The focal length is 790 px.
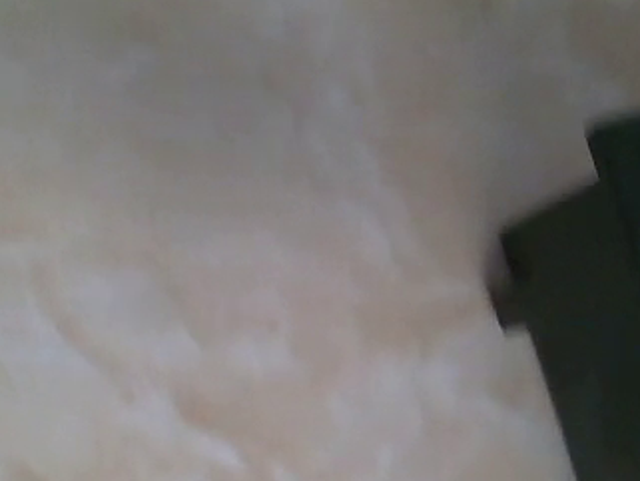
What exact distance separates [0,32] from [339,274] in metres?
0.122

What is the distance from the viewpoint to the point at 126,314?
0.225 m

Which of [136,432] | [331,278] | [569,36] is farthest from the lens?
[569,36]

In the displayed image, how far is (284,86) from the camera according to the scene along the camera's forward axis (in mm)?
250

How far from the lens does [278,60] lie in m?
0.251

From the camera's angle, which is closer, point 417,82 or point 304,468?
point 304,468

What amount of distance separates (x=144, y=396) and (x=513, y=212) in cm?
13.0

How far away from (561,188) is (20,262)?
17.1cm

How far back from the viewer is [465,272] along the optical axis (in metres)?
0.249

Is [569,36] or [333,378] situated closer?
[333,378]

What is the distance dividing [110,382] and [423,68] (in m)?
0.139

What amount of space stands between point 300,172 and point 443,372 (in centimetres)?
7.6

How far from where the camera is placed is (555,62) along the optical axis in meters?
0.272

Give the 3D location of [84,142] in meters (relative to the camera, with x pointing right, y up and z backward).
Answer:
(-0.069, 0.028, -0.233)

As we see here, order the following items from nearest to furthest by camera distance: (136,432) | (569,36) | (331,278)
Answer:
(136,432), (331,278), (569,36)

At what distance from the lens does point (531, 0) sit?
27.5cm

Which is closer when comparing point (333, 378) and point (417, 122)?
point (333, 378)

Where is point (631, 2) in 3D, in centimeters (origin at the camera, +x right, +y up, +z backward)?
(10.7, 8.1, -28.3)

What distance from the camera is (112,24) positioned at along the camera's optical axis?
0.243 m

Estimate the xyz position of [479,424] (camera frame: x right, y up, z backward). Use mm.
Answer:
(49, -57, -240)

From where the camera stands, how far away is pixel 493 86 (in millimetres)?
265

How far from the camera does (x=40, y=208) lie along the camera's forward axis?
0.743 feet
